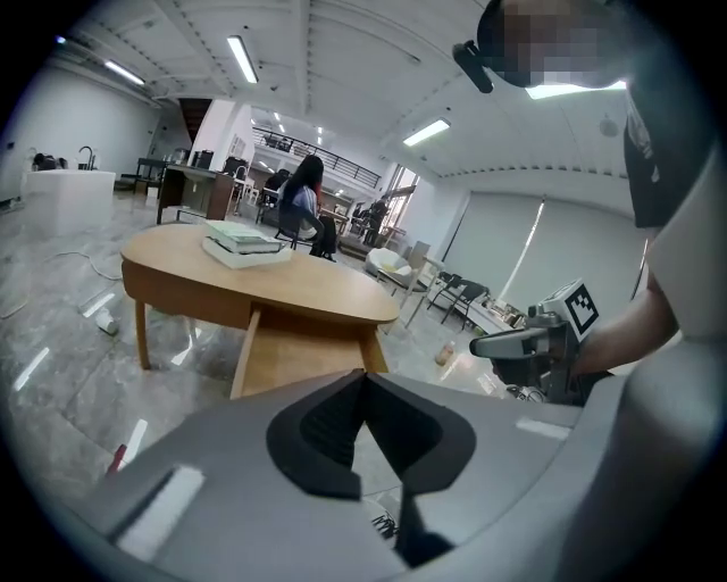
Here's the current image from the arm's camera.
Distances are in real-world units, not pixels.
how far apart point 324,347 and point 468,171
Somewhere around 4.67 metres.
Compute the depth of point 299,364 in camera coordinates.
Roughly 0.38 metres.
Is point 506,180 in excess of 1 metre from the lens? Write 1 for yes and 0 for no.
1
